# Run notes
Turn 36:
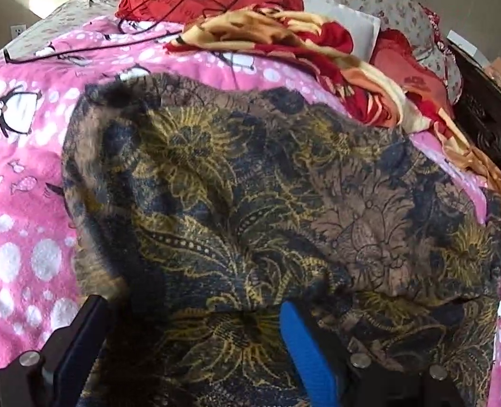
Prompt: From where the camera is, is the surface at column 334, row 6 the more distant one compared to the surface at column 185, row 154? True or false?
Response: True.

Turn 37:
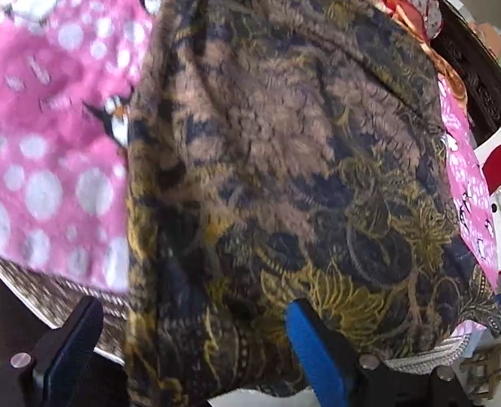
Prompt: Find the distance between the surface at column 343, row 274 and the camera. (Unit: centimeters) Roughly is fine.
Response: 20

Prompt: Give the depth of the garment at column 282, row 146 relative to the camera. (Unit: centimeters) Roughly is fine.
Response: 21

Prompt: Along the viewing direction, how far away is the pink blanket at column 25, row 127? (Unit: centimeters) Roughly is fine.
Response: 12

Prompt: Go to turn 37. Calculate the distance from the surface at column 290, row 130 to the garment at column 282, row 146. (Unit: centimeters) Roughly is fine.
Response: 2

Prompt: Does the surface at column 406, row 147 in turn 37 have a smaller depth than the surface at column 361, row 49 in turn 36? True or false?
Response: True.

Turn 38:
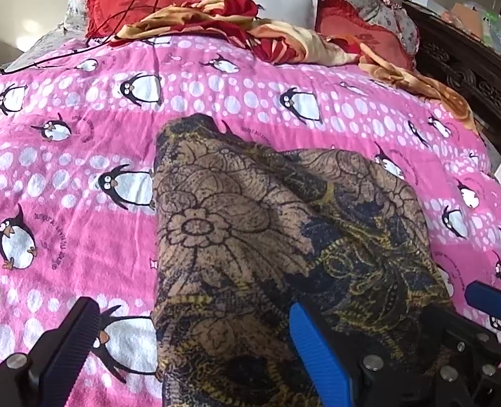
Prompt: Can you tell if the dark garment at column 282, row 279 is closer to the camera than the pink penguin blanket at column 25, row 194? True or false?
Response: True.

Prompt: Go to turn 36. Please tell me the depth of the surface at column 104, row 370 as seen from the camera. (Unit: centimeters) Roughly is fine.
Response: 11

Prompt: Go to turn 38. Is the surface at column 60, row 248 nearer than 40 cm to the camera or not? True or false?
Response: True.

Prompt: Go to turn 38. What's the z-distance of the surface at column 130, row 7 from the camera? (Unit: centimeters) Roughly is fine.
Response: 59

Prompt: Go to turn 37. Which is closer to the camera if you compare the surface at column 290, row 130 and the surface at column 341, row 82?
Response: surface at column 290, row 130

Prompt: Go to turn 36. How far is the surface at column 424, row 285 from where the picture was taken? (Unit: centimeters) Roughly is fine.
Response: 22

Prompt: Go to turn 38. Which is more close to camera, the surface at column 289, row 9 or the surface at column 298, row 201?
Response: surface at column 298, row 201

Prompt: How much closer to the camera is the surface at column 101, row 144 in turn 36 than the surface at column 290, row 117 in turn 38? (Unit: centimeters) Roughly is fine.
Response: 17

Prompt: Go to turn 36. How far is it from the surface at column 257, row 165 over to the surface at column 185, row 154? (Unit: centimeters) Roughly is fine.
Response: 5

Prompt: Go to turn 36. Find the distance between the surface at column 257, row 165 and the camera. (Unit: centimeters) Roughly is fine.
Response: 20

